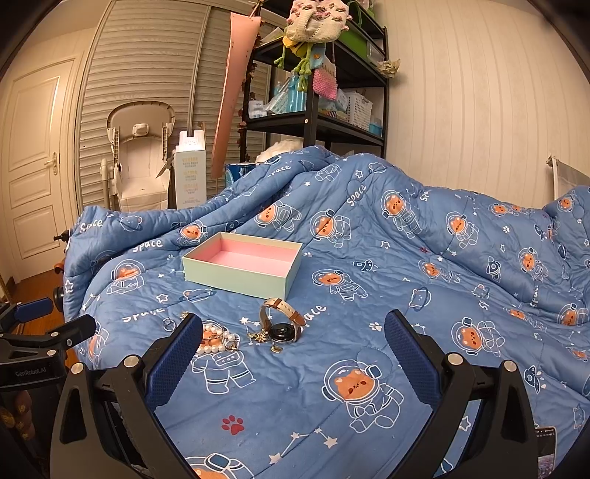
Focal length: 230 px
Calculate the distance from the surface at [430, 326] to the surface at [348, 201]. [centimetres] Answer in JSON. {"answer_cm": 36.1}
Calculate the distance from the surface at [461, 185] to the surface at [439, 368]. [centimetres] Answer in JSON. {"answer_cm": 145.0}
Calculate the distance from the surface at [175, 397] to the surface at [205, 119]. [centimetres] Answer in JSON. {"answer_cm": 183.6}
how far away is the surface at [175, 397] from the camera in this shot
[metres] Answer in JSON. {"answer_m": 0.171}
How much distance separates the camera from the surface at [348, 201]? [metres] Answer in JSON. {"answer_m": 0.556}
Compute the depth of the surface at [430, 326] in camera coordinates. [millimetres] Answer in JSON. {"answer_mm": 311}
